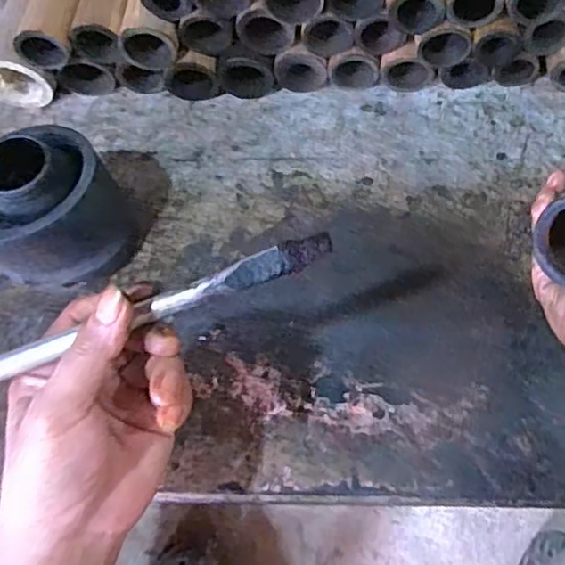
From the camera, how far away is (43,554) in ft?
1.044

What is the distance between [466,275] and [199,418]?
237mm

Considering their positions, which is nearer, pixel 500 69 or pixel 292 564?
pixel 500 69

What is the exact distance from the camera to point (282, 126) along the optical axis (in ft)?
1.939

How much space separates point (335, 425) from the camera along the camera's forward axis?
1.527 feet

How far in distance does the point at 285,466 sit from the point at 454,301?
0.587ft

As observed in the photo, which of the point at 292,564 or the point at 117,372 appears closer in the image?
the point at 117,372

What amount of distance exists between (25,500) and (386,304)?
0.935 feet

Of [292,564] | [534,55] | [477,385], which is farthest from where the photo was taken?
[292,564]

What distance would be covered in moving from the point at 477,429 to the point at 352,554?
0.554 m

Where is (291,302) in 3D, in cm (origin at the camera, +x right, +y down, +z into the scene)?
(1.1, 1.3, 51.1)

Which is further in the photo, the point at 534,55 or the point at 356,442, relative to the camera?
the point at 534,55

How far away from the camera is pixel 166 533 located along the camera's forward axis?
977mm

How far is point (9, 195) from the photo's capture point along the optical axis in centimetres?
46.3

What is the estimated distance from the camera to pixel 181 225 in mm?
562

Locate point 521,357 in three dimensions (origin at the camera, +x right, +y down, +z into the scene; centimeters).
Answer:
(18.8, 5.7, 46.3)

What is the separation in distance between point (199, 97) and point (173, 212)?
14.0 centimetres

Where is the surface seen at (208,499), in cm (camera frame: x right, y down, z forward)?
(-4.6, 14.3, 46.1)

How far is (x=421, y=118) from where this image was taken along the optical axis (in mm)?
570

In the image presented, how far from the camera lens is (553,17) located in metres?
0.478

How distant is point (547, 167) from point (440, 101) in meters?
0.129

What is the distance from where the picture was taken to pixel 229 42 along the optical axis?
57.1cm

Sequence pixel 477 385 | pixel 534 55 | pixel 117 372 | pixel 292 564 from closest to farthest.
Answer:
pixel 117 372 → pixel 477 385 → pixel 534 55 → pixel 292 564
